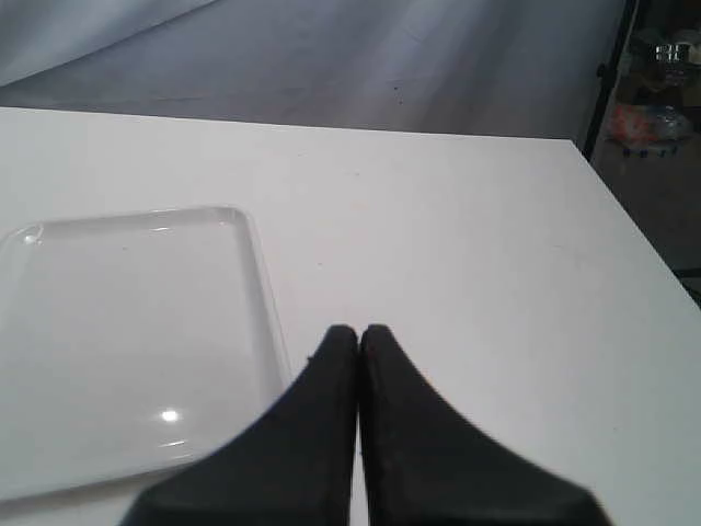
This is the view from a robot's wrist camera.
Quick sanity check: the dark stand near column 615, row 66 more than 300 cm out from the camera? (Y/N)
N

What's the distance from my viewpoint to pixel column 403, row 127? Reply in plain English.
From the look of it, pixel column 403, row 127 is 125.1 cm from the camera.

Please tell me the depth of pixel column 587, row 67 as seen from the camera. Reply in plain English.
Pixel column 587, row 67 has a depth from the camera of 119.8 cm.

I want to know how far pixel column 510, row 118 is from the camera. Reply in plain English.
The depth of pixel column 510, row 118 is 124.9 cm.

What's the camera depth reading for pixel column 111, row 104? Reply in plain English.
Looking through the camera, pixel column 111, row 104 is about 119.2 cm away.

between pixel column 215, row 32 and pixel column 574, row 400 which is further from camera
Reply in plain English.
Between pixel column 215, row 32 and pixel column 574, row 400, the greater distance from the camera belongs to pixel column 215, row 32.

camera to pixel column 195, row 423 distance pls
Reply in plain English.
Relative to the camera, pixel column 195, row 423 sits at a depth of 31.5 cm.

